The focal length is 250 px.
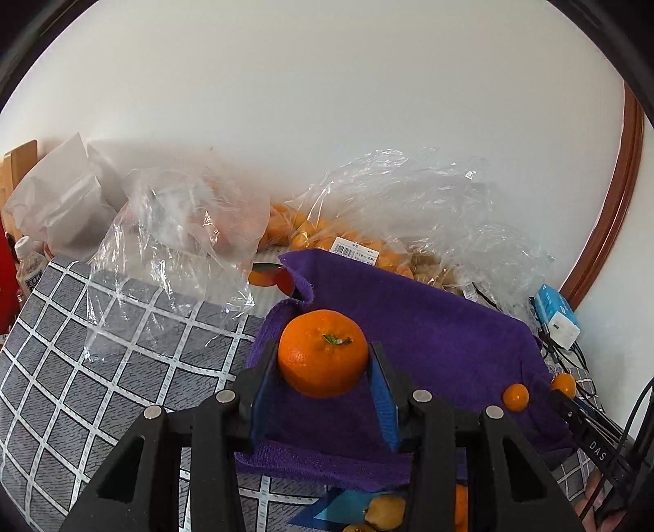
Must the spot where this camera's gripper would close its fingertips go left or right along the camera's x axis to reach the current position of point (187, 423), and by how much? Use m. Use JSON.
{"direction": "left", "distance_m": 0.045}

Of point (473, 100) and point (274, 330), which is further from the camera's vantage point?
point (473, 100)

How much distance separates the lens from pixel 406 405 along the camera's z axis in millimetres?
72

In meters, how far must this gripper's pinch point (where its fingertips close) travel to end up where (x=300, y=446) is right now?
0.070

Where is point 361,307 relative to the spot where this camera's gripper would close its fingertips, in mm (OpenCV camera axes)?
(40, -11, 128)

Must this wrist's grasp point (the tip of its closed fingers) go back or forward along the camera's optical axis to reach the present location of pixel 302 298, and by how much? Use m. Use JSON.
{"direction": "forward", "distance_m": 0.074}

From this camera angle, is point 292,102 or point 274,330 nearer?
point 274,330

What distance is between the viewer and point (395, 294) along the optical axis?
26.7 cm

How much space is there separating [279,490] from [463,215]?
1.311 ft

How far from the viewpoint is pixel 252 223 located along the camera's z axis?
0.248 m

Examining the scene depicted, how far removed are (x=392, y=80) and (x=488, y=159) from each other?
0.200 m

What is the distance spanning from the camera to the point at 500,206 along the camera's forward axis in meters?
0.350

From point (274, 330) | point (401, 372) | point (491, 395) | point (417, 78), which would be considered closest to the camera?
point (401, 372)

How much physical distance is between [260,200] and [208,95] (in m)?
0.206

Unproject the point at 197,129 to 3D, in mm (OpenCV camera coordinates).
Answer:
(-195, -239, 299)

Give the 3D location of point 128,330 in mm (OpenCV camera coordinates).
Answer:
(-162, 38, 160)

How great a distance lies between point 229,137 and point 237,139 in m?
0.013

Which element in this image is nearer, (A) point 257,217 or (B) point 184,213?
(B) point 184,213

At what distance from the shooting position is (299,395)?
165 mm

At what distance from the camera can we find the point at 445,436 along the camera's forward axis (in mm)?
56

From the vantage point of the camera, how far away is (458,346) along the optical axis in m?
0.251

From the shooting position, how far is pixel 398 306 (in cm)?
26.7

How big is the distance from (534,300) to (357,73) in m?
0.597

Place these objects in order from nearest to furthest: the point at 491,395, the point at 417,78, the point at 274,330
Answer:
the point at 274,330
the point at 491,395
the point at 417,78

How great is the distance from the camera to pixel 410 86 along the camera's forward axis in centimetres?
25.9

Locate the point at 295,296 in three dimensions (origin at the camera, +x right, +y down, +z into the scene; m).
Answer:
(-0.023, 0.010, 0.212)

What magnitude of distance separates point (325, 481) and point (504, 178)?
0.480 m
